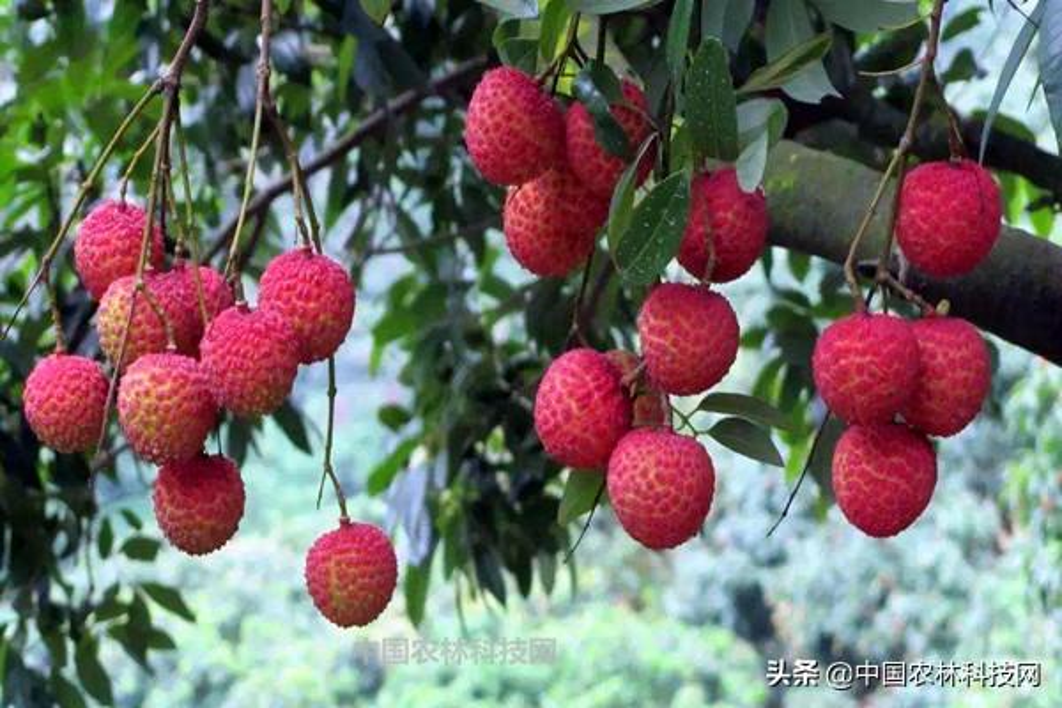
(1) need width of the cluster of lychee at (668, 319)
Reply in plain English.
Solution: Approximately 6.9 cm.
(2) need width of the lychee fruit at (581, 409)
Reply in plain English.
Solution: Approximately 3.4 cm.
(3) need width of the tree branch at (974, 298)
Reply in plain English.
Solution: Approximately 3.9 cm.
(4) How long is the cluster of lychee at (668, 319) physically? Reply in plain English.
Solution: 13.7 cm, roughly.
